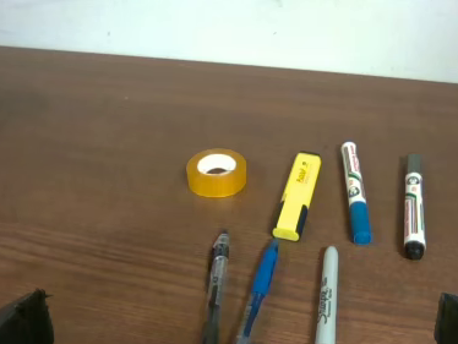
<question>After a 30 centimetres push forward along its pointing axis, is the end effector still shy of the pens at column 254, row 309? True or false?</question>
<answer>false</answer>
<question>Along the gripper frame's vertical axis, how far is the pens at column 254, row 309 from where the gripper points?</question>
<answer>down: 12.8 centimetres</answer>
